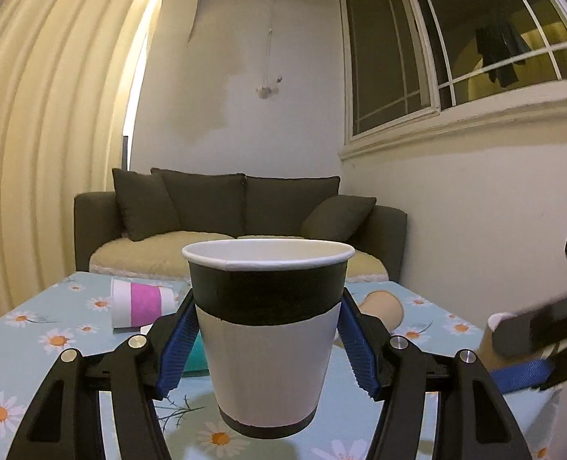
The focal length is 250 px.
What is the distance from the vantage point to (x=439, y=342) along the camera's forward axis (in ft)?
0.969

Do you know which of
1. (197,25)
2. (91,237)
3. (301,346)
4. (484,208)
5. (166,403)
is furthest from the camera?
(197,25)

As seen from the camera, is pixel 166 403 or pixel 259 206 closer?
pixel 166 403

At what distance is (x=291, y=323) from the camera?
0.248 feet

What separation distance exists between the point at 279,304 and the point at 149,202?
1089 mm

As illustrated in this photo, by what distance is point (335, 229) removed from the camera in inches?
41.44

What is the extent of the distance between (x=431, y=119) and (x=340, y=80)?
0.962 m

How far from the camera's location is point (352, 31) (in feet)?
4.175

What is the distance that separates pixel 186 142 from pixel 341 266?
1.530 meters

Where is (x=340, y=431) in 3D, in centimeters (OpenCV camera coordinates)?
(5.1, 17.1, 16.0)

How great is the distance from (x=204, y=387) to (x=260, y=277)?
0.691ft

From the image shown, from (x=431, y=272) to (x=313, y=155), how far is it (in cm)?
102.4

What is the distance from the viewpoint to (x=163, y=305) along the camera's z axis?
297mm

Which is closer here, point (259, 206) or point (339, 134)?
point (259, 206)

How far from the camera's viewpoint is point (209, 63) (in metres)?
1.326

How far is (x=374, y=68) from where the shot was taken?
3.692ft

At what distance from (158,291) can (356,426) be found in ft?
0.948

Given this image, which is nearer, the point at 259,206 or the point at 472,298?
the point at 472,298

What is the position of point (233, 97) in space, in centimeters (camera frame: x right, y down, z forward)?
(-30.0, -82.7, 139.1)

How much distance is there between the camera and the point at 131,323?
0.874ft

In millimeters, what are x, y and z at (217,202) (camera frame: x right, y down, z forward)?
(-344, -146, 1276)

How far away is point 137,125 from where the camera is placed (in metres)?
1.310

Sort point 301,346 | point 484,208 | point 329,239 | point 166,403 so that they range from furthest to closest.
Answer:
1. point 329,239
2. point 484,208
3. point 166,403
4. point 301,346
